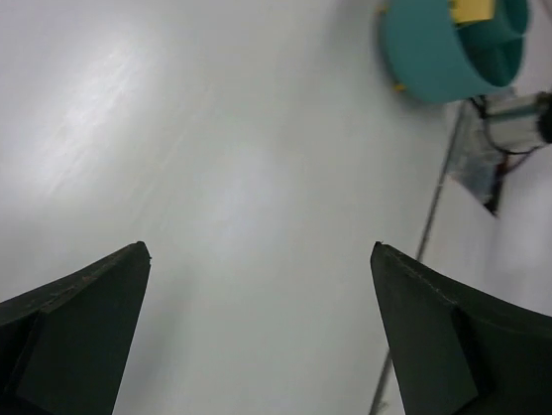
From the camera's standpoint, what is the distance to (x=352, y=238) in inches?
15.65

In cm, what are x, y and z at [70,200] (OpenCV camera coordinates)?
(-13.8, -0.5, 25.9)

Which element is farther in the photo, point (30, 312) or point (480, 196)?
point (480, 196)

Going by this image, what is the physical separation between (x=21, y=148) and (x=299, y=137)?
0.222m

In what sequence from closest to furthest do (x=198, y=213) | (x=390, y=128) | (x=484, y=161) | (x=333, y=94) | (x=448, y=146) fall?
(x=198, y=213)
(x=333, y=94)
(x=390, y=128)
(x=448, y=146)
(x=484, y=161)

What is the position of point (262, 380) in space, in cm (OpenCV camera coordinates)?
(-1.2, 14.9, 33.4)

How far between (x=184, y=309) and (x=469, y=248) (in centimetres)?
38.3

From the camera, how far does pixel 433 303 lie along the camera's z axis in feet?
0.303

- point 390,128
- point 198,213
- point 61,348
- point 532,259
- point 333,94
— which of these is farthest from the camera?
point 532,259

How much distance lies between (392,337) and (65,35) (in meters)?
0.275

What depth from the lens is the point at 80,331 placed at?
9.9cm

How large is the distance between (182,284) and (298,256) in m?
0.112

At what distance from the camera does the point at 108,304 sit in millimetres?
116

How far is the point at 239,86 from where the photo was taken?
332 millimetres

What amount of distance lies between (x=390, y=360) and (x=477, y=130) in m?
0.322

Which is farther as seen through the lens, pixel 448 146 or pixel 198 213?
pixel 448 146

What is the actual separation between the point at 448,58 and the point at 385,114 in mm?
87

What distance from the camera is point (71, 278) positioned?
10.8 cm

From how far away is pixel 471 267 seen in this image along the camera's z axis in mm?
506

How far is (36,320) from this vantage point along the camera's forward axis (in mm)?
81

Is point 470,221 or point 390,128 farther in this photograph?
point 470,221

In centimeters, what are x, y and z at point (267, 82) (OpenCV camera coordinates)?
(-0.8, -11.2, 34.8)

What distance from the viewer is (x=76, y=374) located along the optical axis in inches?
3.81
